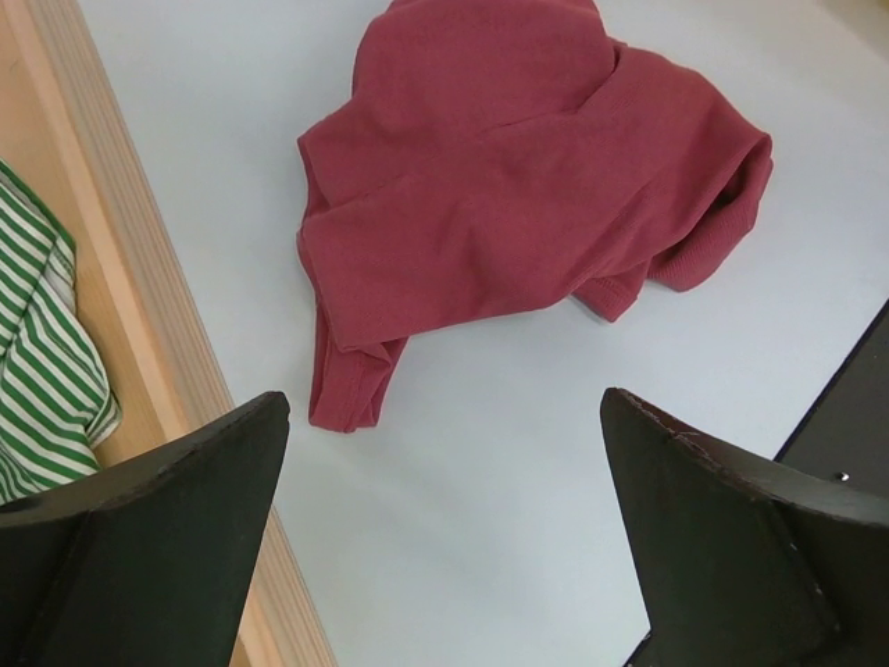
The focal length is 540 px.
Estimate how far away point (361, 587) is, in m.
0.32
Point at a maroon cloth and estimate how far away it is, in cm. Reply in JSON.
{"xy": [517, 160], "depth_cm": 25.9}
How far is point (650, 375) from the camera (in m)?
0.30
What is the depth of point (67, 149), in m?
0.30
